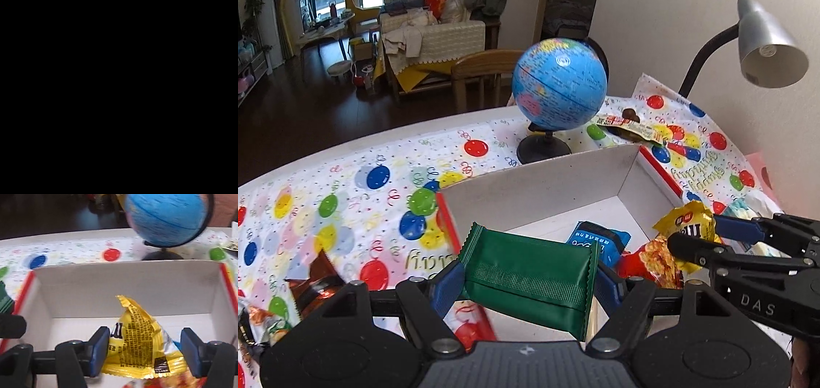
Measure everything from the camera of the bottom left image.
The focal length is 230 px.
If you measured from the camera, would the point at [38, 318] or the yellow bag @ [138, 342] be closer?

The yellow bag @ [138, 342].

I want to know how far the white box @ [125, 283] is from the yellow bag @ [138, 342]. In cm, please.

About 21.6 cm.

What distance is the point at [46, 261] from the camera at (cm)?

About 53.3 cm.

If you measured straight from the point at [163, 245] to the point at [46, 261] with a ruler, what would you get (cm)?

About 28.3 cm.

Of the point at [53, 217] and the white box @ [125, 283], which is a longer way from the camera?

The point at [53, 217].

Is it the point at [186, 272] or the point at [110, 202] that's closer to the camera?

The point at [186, 272].

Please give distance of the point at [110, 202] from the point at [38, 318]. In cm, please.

About 226.3 cm.

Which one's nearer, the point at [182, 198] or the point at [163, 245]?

The point at [182, 198].

